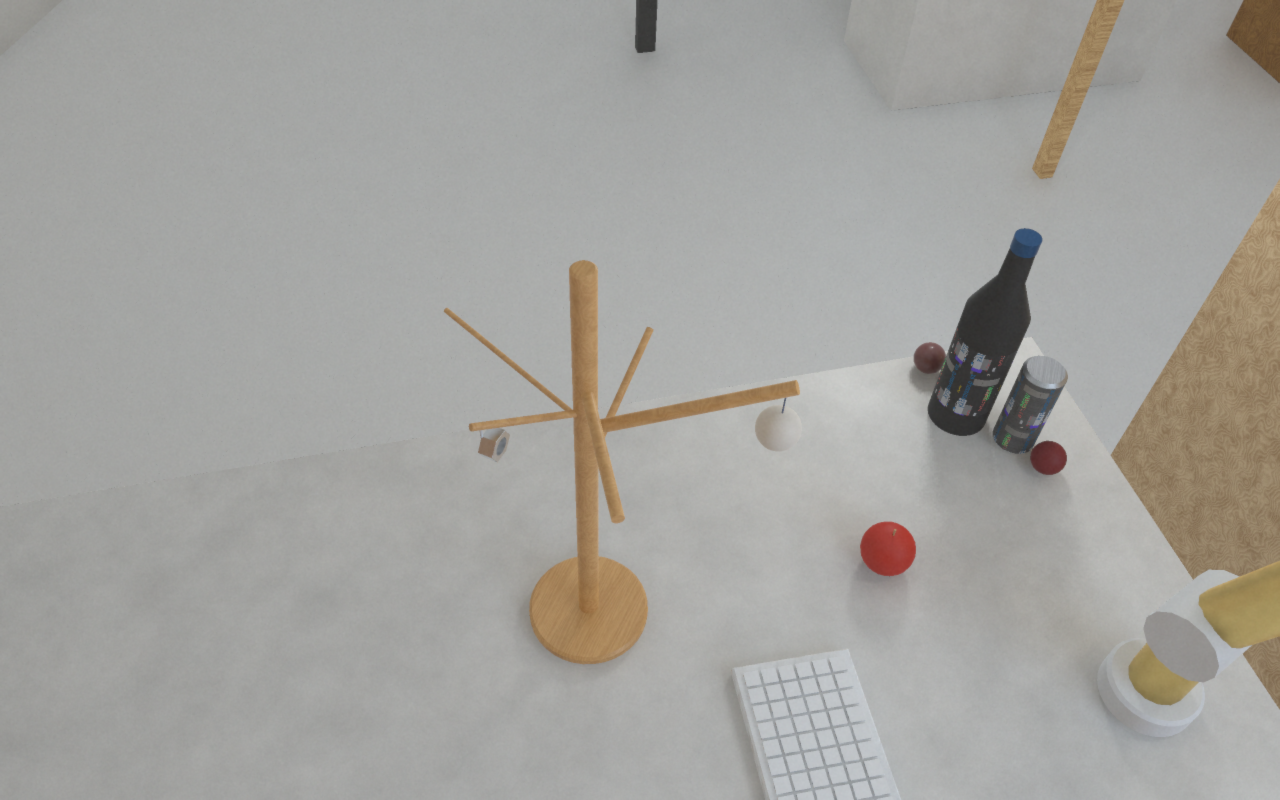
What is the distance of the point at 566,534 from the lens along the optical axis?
1228 mm

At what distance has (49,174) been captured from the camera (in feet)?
8.69

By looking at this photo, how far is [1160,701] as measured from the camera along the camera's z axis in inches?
42.05

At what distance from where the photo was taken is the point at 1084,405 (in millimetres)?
2245

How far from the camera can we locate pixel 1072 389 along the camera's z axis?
89.51 inches

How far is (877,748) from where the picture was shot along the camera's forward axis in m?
1.06

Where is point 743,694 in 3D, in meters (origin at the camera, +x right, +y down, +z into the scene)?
(0.108, 0.308, 1.089)

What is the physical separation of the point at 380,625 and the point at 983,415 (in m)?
0.77

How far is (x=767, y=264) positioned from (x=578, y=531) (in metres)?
1.59

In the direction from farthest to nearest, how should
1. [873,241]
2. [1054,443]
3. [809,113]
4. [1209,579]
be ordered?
1. [809,113]
2. [873,241]
3. [1054,443]
4. [1209,579]

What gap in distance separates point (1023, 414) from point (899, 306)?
1.19 meters

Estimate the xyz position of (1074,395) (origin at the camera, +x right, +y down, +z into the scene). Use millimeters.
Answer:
(943, -10, 2262)

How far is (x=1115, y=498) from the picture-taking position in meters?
1.28

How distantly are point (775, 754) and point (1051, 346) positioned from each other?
1605mm

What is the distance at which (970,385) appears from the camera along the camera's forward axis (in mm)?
1272

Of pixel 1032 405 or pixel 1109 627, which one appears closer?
pixel 1109 627

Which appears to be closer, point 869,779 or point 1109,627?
point 869,779
